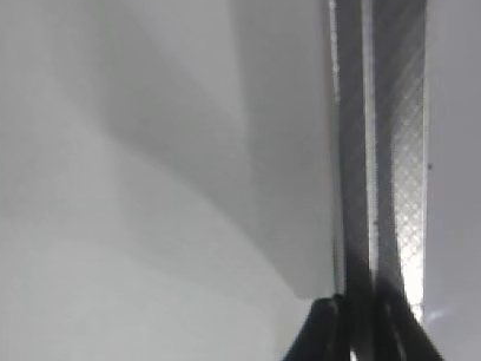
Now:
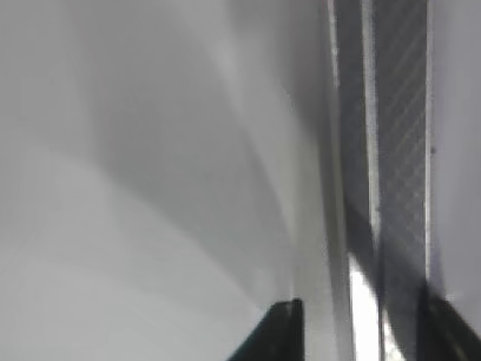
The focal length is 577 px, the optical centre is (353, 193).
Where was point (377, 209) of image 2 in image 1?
[375, 222]
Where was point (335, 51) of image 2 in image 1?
[336, 68]
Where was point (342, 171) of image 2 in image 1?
[342, 187]
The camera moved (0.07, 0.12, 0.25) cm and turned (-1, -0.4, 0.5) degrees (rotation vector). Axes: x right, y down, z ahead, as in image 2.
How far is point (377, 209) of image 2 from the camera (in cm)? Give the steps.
Same point in image 1: (375, 222)
Lens distortion: small
With the camera's turn undone = (375, 222) rotated by (1, 0.4, -0.5) degrees = (379, 212)
Shift in y = 212 − 209 = 3 px, too small to triangulate
Estimated depth ≈ 11.6 cm
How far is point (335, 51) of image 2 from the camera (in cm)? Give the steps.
Same point in image 1: (336, 68)
Lens distortion: small
With the camera's turn undone = (336, 68) rotated by (1, 0.4, -0.5) degrees = (339, 58)
Shift in y = 58 − 51 = 7 px, too small to triangulate
Estimated depth ≈ 10.2 cm
